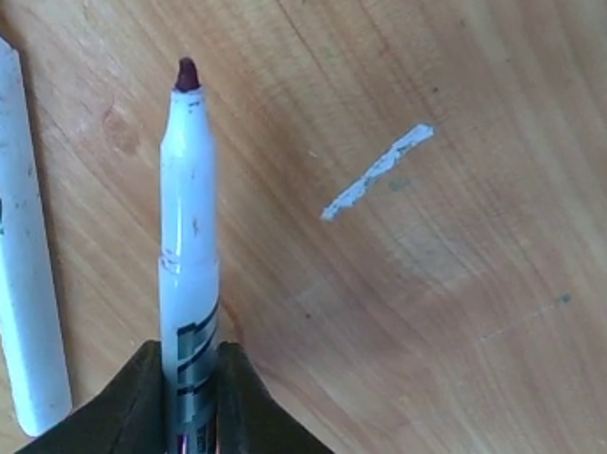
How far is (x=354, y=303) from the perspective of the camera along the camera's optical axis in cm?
14.7

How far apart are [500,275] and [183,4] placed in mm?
82

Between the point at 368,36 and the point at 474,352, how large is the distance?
7.6cm

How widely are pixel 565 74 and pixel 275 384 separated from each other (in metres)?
0.088

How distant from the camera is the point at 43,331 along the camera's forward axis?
139mm

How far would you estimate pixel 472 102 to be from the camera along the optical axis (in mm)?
125

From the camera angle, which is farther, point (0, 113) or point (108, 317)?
point (108, 317)

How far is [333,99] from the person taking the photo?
0.123 metres

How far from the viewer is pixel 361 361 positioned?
0.513 feet

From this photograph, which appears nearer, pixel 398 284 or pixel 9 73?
pixel 9 73

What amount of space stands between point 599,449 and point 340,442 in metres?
0.064

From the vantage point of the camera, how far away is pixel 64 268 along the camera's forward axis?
0.458 ft

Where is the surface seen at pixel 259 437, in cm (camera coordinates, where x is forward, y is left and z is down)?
(9.1, 0.6, 2.8)

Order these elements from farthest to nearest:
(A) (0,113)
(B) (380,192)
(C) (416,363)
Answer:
(C) (416,363) → (B) (380,192) → (A) (0,113)

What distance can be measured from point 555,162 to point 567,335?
43 millimetres

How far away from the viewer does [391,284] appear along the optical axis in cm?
14.5

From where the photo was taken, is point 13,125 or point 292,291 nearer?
point 13,125

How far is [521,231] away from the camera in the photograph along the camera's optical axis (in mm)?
139

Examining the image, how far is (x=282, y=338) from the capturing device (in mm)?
152

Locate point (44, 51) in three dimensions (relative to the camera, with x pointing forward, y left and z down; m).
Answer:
(0.115, 0.045, -0.030)

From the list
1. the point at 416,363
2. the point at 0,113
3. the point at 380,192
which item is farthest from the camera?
the point at 416,363

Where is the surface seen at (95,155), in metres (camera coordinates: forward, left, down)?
(0.126, 0.039, -0.013)

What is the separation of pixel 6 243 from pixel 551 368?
120 mm
